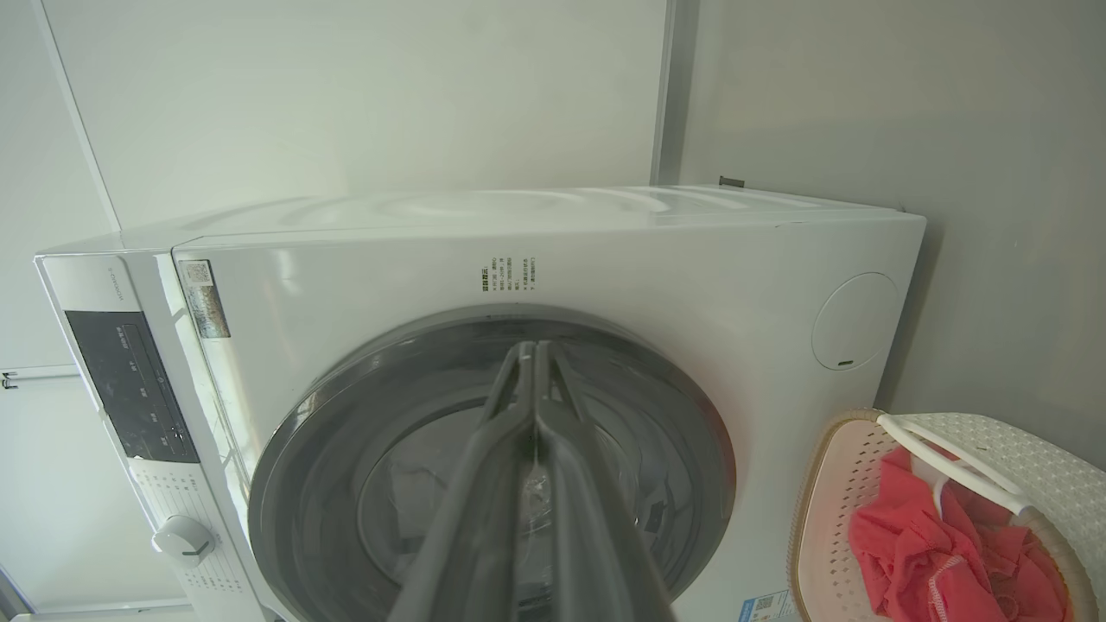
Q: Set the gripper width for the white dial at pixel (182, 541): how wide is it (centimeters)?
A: roughly 5.6cm
